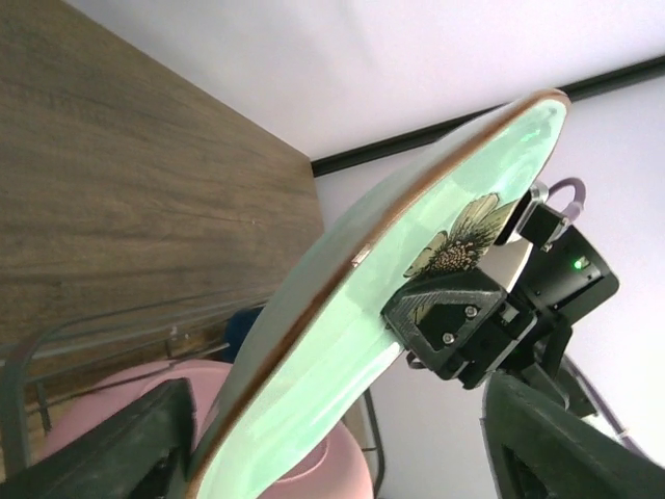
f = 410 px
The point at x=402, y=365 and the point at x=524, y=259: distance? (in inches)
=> ~25.2 inches.
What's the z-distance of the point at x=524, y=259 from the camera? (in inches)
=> ~9.8 inches.
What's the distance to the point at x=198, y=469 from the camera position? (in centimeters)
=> ~8.0 centimeters.
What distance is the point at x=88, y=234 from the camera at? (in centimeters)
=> ~30.6 centimeters.
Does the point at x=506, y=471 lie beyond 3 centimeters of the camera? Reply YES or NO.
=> YES.
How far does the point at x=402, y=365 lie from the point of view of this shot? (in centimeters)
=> ~84.8 centimeters.
